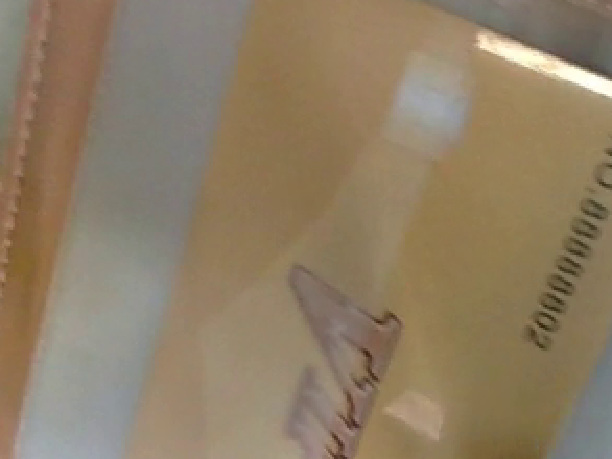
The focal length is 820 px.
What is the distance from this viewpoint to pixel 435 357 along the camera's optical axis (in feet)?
0.332

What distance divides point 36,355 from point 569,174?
9.0 centimetres

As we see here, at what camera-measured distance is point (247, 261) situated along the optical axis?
0.114 m

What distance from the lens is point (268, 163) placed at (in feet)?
0.361

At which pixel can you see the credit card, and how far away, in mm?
(399, 238), 101 mm

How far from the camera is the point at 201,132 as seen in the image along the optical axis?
4.53 inches

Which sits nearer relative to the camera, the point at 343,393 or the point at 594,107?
the point at 594,107

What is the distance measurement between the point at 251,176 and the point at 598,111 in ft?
0.154

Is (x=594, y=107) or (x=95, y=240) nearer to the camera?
(x=594, y=107)

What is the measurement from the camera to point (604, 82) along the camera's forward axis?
3.39 inches

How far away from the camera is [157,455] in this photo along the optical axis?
0.129 m

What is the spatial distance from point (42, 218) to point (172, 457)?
0.136 feet

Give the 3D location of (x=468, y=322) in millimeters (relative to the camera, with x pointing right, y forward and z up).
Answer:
(20, 98, -11)

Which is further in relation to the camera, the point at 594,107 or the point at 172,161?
the point at 172,161

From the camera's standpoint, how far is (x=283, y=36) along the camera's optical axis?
106mm

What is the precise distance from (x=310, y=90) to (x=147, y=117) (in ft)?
0.089

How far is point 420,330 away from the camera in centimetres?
10.2

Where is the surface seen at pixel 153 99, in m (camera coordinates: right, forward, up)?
(-0.021, 0.119, 0.018)
